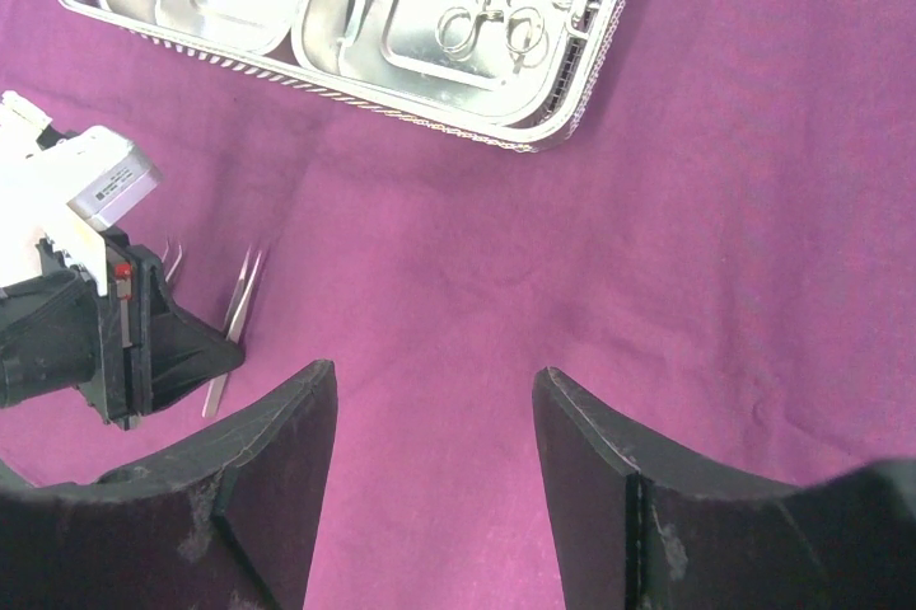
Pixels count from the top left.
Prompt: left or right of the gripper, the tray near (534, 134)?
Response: Right.

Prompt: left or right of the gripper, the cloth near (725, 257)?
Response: Right.

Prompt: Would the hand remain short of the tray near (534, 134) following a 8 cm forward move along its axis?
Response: Yes.

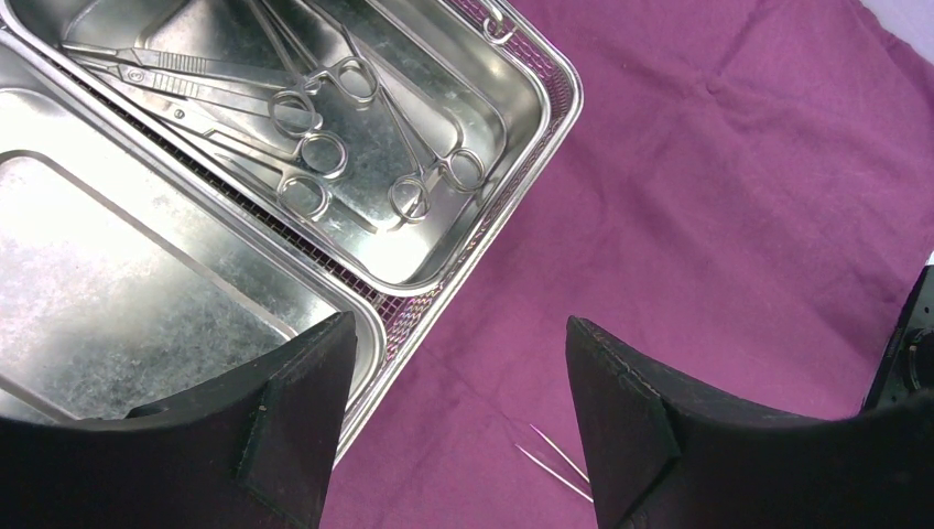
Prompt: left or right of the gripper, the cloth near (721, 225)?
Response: Right.

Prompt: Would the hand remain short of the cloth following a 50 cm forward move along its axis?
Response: No.

